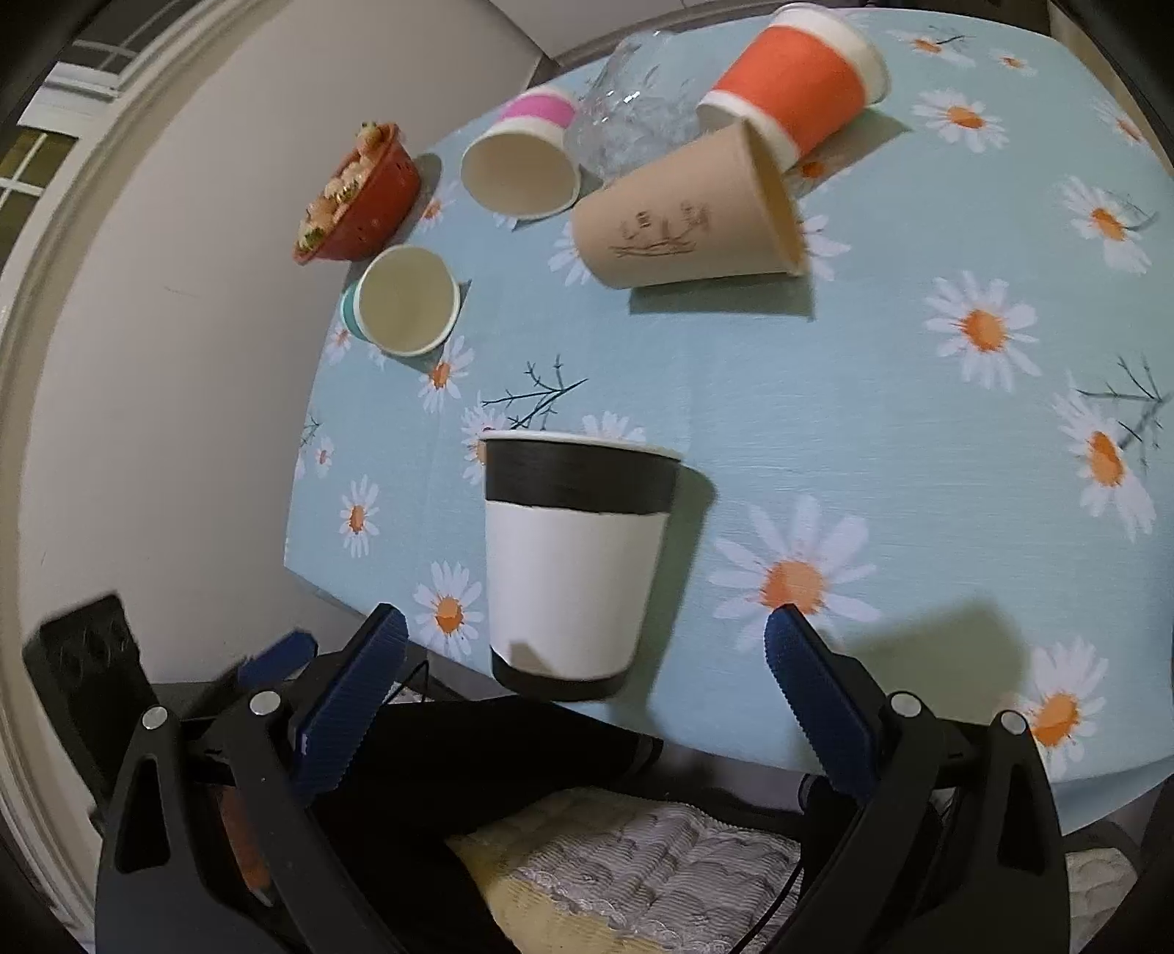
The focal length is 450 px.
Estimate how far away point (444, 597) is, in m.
0.25
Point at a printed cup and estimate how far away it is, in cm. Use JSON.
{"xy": [577, 508], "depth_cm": 14.0}
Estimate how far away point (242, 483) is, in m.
0.57
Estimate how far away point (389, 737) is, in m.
0.33
